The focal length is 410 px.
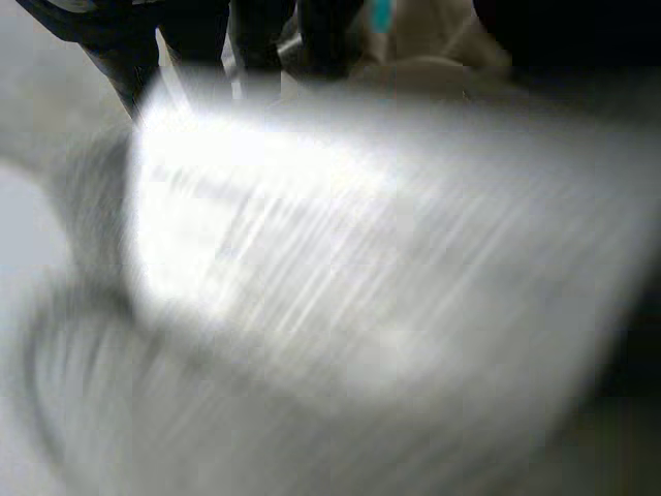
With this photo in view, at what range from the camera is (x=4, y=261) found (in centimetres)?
39.7

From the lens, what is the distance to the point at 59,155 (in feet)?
1.490

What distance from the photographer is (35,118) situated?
44.1 cm

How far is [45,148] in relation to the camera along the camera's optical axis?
45.1cm

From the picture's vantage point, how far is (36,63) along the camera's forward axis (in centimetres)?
42.4

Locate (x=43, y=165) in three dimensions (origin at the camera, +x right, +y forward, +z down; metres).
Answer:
(-0.327, 0.456, -0.097)

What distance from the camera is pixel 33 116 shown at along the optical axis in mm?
440

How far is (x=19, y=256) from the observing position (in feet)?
1.330

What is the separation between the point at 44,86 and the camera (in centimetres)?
43.2

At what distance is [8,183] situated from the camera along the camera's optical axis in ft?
1.448

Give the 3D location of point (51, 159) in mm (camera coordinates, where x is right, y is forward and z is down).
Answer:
(-318, 455, -104)
